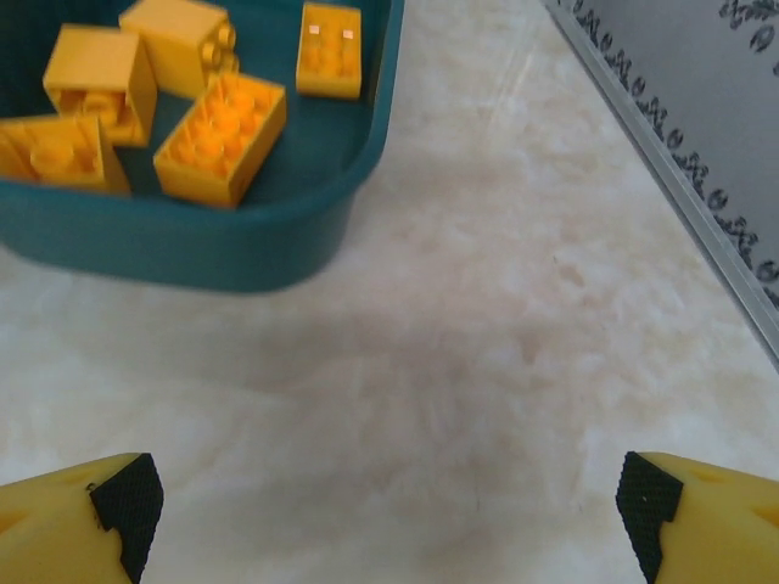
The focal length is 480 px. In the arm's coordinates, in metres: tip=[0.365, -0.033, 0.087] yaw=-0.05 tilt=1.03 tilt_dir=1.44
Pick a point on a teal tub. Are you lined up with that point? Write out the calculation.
Teal tub: at (265, 246)
Spot straight below the gripper: (361, 528)
Offset right in the picture ~ -0.037 m
Offset up in the picture ~ 0.077 m
Picture right, in the arm's axes = (cos(yaw), sin(yaw)) = (cos(-0.05), sin(-0.05)) = (0.999, -0.050)
Picture up, in the arm's axes = (-sin(yaw), cos(yaw)) = (0.050, 0.999)
Move = offset right * picture right + offset up * picture up = -0.037 * (0.999, -0.050) + 0.077 * (0.050, 0.999) = (-0.033, 0.079) m
New position = tip + move = (0.365, -0.033) + (-0.033, 0.079) = (0.332, 0.046) m
Length of the move = sqrt((-0.033)**2 + 0.079**2) = 0.086 m
Lined up (within 0.02 m)? 0.086 >= 0.02, so no
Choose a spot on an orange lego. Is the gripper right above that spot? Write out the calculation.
Orange lego: at (99, 73)
Spot straight below the gripper: (361, 528)
Offset right in the picture ~ -0.118 m
Offset up in the picture ~ 0.166 m
Picture right, in the arm's axes = (cos(yaw), sin(yaw)) = (cos(-0.05), sin(-0.05)) = (0.999, -0.050)
Picture up, in the arm's axes = (-sin(yaw), cos(yaw)) = (0.050, 0.999)
Move = offset right * picture right + offset up * picture up = -0.118 * (0.999, -0.050) + 0.166 * (0.050, 0.999) = (-0.110, 0.172) m
New position = tip + move = (0.365, -0.033) + (-0.110, 0.172) = (0.255, 0.139) m
Length of the move = sqrt((-0.110)**2 + 0.172**2) = 0.204 m
Lined up (within 0.02 m)? 0.204 >= 0.02, so no
